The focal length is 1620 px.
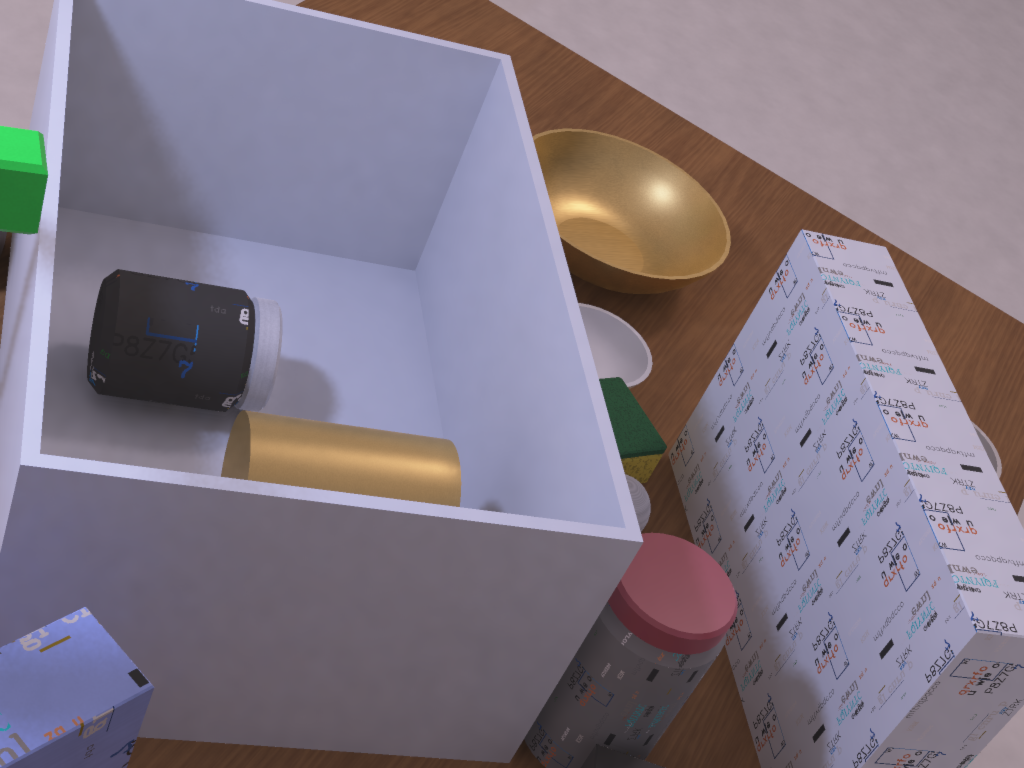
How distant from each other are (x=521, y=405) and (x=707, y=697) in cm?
19.3

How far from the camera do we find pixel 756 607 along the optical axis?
0.89m

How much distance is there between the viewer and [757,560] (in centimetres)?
89.4

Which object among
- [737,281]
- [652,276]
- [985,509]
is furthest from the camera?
[737,281]

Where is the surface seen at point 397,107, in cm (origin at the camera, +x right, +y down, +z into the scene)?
(-6.9, -16.6, 97.0)

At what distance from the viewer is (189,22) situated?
90.9 centimetres

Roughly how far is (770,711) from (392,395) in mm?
287

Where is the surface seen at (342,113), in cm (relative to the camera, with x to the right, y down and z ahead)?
(-10.1, -16.1, 96.7)

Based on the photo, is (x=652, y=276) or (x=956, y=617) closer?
(x=956, y=617)

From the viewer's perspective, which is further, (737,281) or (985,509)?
(737,281)

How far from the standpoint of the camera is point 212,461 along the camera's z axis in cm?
87.6

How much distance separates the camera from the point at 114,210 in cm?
99.1

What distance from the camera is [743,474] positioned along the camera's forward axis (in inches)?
36.37

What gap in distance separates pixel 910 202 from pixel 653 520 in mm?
1938

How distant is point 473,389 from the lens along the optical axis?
36.07 inches

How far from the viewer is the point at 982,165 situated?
297.5 centimetres

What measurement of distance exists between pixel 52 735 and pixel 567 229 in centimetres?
68.5

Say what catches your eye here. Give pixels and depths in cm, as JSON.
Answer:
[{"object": "bowl", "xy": [629, 213], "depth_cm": 119.0}]
